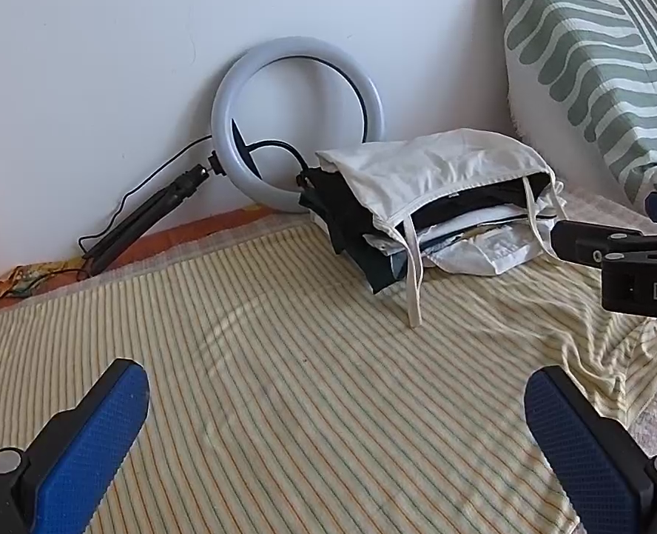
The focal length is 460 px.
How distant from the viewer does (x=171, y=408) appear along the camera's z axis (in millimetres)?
341

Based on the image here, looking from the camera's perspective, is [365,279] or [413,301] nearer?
[413,301]

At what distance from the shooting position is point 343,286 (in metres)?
0.466

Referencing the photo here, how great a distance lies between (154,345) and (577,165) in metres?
0.692

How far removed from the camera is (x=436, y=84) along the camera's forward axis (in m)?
0.739

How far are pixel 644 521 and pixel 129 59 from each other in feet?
2.095

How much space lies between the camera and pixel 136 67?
520mm

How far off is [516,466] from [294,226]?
41.7cm

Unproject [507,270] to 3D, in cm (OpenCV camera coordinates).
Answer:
(18.5, 0.6, 44.6)

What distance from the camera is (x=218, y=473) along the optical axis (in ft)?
0.941

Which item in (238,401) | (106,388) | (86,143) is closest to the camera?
(106,388)

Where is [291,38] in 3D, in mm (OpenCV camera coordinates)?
(-53, -318, 575)

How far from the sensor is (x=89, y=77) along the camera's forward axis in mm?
495

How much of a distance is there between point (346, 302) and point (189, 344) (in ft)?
0.515

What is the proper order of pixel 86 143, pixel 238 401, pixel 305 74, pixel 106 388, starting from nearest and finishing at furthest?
pixel 106 388 → pixel 238 401 → pixel 86 143 → pixel 305 74

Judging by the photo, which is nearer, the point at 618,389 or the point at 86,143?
the point at 618,389

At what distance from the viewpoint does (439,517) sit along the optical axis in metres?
0.243

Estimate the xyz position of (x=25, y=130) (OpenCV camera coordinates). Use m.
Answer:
(-0.404, -0.173, 0.483)

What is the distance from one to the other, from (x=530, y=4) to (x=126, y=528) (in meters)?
0.900

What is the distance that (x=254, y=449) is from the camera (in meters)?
0.303

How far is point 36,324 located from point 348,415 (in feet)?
1.253

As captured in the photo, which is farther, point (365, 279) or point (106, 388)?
point (365, 279)

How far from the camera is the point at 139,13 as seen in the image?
48.7 cm
